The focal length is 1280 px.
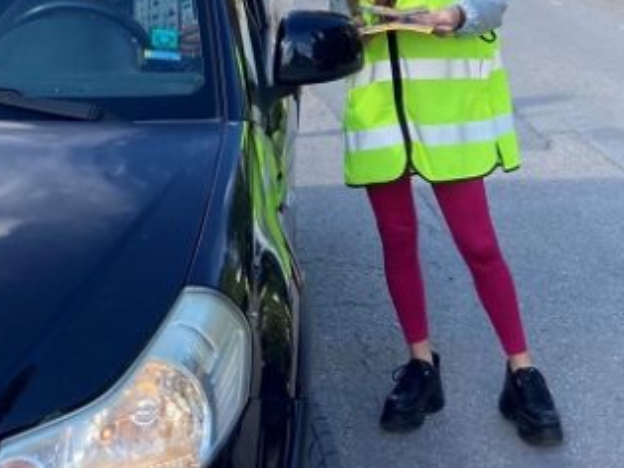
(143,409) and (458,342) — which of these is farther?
(458,342)

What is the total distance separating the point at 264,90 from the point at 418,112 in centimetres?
78

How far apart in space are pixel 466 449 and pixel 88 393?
6.93ft

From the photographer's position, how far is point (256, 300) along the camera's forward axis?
7.57ft

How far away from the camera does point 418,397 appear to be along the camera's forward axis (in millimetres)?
3973

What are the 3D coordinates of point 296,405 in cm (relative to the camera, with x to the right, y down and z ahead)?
(-3, 31, 236)

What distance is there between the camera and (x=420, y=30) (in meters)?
3.59

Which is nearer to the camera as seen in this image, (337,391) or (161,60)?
(161,60)

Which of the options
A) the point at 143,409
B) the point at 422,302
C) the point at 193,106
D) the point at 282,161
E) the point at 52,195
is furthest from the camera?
the point at 422,302

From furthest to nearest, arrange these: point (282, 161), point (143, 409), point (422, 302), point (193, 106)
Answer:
point (422, 302) → point (282, 161) → point (193, 106) → point (143, 409)

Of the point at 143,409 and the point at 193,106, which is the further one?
the point at 193,106

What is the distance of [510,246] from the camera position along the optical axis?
572 centimetres

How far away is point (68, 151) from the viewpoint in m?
2.54

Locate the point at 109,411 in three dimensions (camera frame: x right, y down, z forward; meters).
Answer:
(-0.30, 0.26, 1.93)

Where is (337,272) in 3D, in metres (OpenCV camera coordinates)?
(0.11, 0.16, 5.34)

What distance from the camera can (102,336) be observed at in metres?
2.00

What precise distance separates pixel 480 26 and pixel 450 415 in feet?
4.06

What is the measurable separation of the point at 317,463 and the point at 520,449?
1261mm

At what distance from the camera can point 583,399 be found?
4.17 meters

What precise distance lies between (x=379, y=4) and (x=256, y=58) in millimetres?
699

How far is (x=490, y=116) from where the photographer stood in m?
3.83

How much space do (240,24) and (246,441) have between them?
139cm

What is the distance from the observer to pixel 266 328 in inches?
90.8
